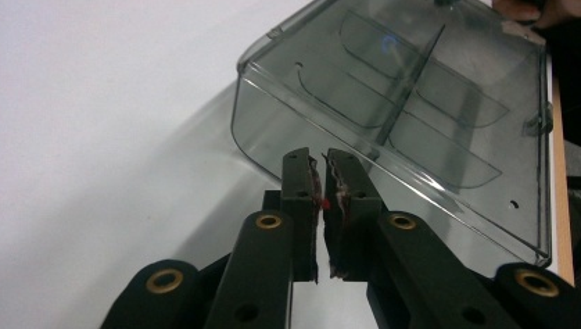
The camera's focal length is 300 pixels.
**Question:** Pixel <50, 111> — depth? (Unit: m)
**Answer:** 0.129

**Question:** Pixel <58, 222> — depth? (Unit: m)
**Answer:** 0.108

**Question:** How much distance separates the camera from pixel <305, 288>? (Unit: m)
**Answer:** 0.119

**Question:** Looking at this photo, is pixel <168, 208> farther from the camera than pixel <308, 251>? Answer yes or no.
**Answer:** Yes

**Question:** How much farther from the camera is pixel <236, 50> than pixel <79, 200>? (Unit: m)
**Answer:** 0.069

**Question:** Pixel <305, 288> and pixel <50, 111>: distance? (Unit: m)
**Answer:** 0.132

